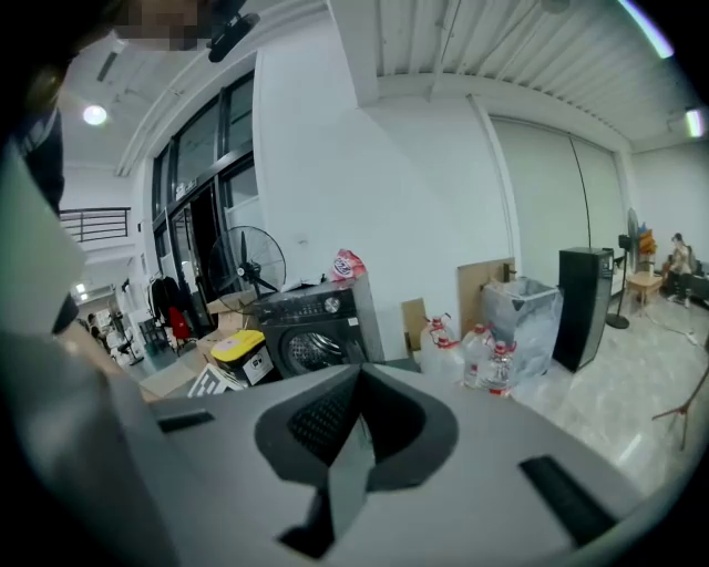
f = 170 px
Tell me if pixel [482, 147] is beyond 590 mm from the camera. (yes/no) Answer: Yes.
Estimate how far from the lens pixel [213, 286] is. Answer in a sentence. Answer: The z-distance from the camera to pixel [213, 286] is 124.6 cm.
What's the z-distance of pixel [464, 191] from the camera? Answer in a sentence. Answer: In this image, the depth of pixel [464, 191] is roughly 124.4 cm.
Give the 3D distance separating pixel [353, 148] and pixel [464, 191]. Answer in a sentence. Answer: Taking depth into account, pixel [353, 148] and pixel [464, 191] are 106.9 cm apart.
